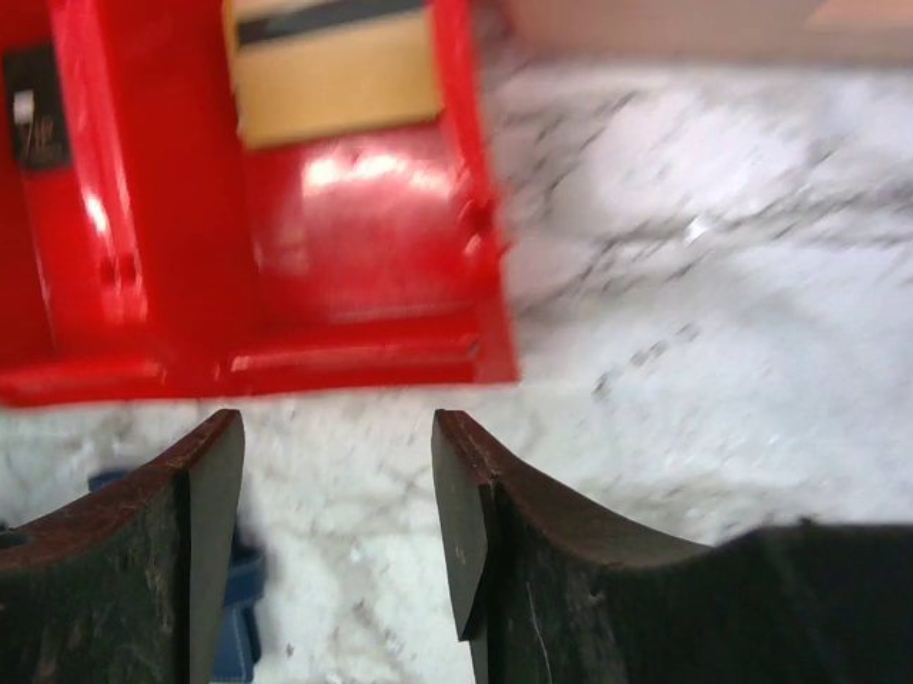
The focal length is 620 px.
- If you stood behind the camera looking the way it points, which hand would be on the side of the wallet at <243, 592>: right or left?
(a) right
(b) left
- b
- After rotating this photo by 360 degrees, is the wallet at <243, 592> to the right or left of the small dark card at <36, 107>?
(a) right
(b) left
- a
